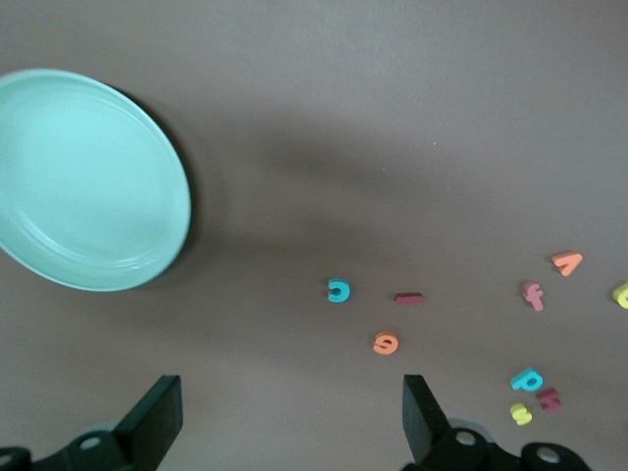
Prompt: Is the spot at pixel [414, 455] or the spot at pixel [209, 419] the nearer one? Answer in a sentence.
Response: The spot at pixel [414, 455] is in front.

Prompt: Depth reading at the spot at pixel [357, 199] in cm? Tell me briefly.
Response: Approximately 35.5 centimetres.

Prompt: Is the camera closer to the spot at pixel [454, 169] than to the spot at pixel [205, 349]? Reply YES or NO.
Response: YES.

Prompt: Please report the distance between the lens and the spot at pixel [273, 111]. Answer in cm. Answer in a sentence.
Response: The camera is 32.7 centimetres from the spot at pixel [273, 111].

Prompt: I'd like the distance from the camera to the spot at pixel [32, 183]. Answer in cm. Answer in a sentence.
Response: It's roughly 34.9 centimetres from the lens.

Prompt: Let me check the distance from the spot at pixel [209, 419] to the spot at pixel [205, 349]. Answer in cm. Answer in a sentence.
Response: That's roughly 10.8 centimetres.

